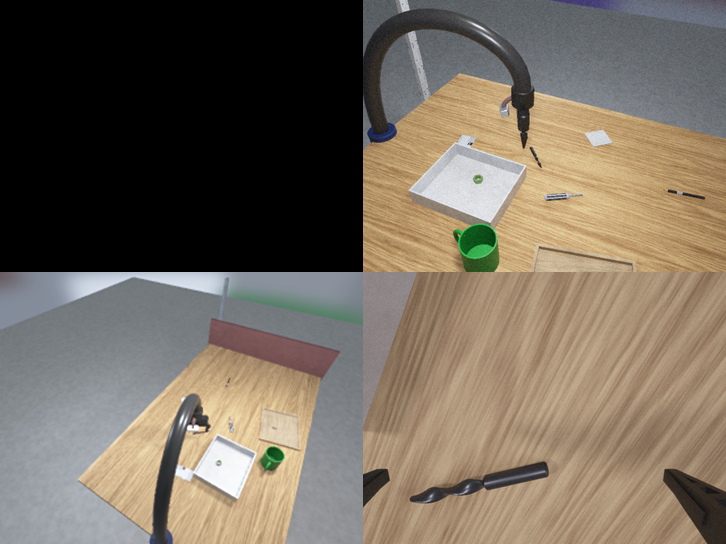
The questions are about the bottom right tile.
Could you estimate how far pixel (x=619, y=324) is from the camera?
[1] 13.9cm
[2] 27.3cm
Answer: 1
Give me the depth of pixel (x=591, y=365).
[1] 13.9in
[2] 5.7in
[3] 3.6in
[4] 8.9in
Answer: 2
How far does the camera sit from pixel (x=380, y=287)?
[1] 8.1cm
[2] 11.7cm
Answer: 2
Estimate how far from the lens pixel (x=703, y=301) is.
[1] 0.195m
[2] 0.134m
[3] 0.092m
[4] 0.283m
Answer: 2
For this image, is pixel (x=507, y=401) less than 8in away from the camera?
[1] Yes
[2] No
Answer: 1
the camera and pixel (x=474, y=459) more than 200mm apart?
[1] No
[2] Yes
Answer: 1
